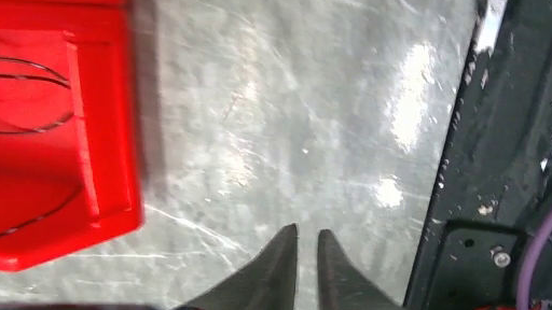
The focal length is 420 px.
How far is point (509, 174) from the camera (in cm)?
25.3
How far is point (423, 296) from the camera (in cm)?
29.3
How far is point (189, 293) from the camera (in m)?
0.299
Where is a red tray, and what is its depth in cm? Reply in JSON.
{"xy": [58, 161], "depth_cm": 25.8}
